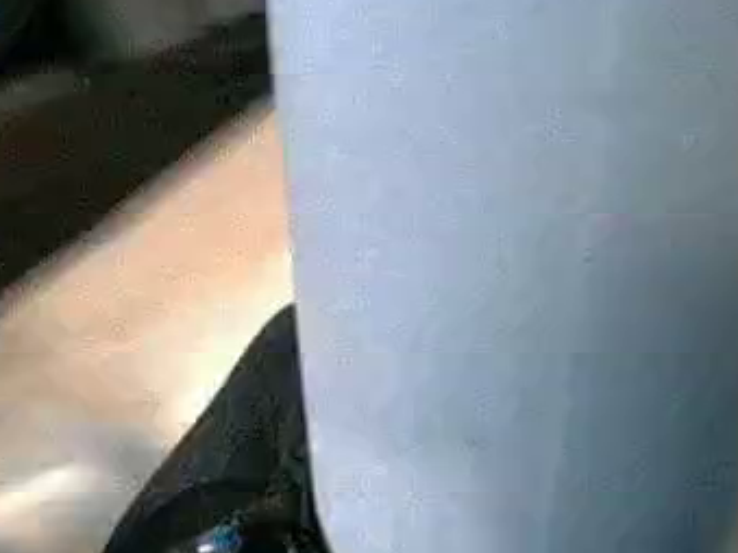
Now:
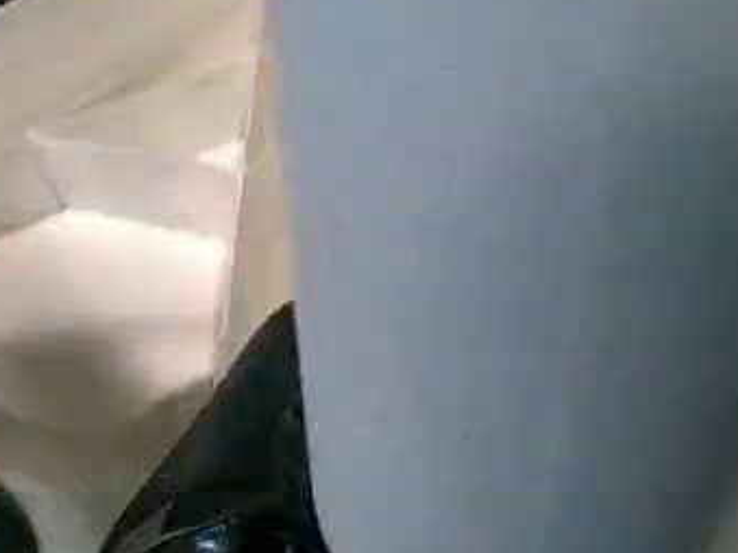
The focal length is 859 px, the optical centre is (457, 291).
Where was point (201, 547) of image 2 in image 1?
on the gripper
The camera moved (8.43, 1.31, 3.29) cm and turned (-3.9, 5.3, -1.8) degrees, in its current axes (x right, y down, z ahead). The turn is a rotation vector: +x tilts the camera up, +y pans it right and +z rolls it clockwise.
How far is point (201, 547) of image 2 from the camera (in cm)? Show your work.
In image 1: it moves with the camera, so can't triangulate
Estimated depth ≈ 6.6 cm
